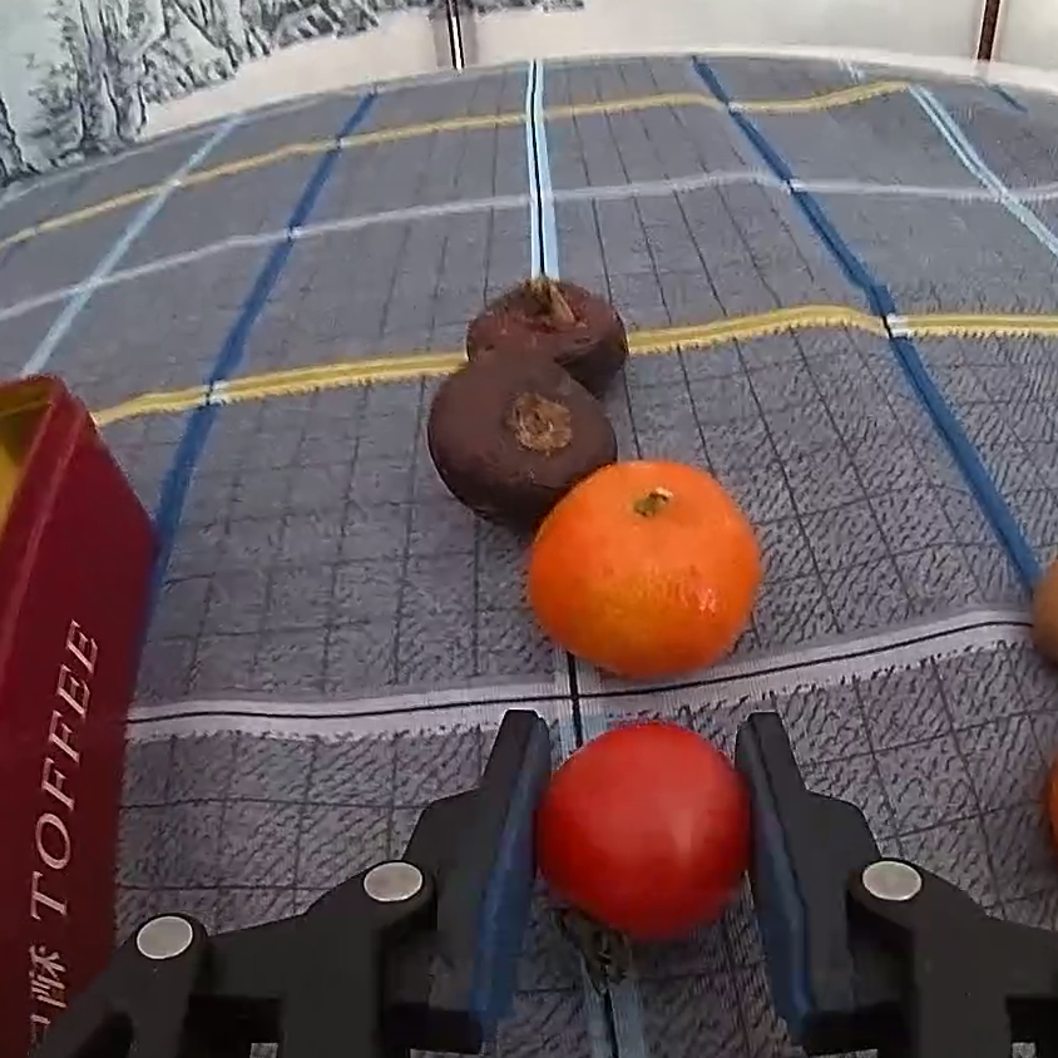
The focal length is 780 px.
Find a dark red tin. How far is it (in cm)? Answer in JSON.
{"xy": [21, 754], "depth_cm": 9.5}
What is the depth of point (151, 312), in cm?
24.2
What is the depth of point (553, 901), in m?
0.116
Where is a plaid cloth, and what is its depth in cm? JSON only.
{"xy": [900, 438], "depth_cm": 18.7}
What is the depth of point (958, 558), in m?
0.162
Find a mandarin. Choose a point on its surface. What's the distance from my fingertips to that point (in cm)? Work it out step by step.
Where the fingertips would meet: at (643, 740), depth ≈ 13.1 cm
Mandarin: at (642, 567), depth ≈ 12.4 cm
Ahead = object depth - fingertip depth = 12.4 - 13.1 = -0.7 cm
Right of the fingertips ≈ 0.0 cm
Down from the fingertips ≈ -3.0 cm
Straight-line distance = sqrt(ahead^2 + right^2 + down^2) = sqrt((-0.7)^2 + 0.0^2 + (-3.0)^2) = 3.1 cm
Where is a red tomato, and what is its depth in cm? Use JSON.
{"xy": [642, 829], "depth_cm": 9.4}
